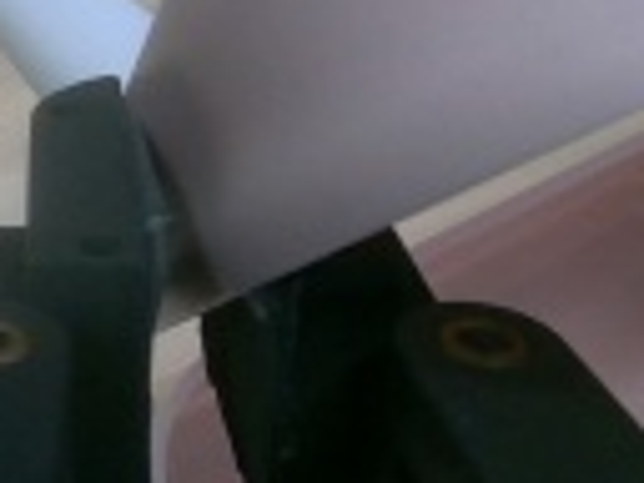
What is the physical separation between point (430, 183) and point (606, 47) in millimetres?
14

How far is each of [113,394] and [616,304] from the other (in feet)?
1.024

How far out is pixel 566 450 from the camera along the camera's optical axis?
0.228 feet

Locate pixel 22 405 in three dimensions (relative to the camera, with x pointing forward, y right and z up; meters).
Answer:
(0.066, -0.018, -0.010)

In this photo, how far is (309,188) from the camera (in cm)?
8.0

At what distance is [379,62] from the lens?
7.4 centimetres

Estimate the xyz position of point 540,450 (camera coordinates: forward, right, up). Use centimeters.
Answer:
(6.9, 1.2, -1.2)

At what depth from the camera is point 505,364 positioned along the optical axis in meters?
0.077

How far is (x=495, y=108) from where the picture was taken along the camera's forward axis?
0.242 feet

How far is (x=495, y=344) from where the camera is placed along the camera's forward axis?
0.264 ft

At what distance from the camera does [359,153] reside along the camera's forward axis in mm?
77

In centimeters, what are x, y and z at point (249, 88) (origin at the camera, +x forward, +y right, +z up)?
(8.1, -0.5, 1.1)

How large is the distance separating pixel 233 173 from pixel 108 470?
0.079 ft

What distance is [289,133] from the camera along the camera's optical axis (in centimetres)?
8.0

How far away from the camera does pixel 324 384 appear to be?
8.2cm
